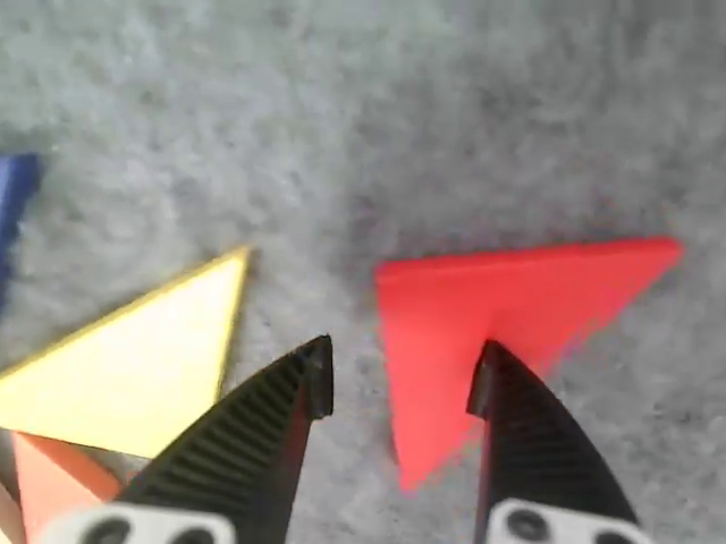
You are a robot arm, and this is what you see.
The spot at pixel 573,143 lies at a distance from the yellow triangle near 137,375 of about 12.5 cm.
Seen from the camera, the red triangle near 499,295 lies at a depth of 12.6 cm.
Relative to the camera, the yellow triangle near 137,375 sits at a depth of 14.1 cm.
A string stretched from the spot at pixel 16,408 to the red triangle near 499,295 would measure 13.7 cm.
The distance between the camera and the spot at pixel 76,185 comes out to 12.4 cm.
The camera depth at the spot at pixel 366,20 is 10.9 cm.
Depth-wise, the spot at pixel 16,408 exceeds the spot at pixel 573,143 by 2.9 cm.
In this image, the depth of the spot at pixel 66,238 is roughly 12.9 cm.
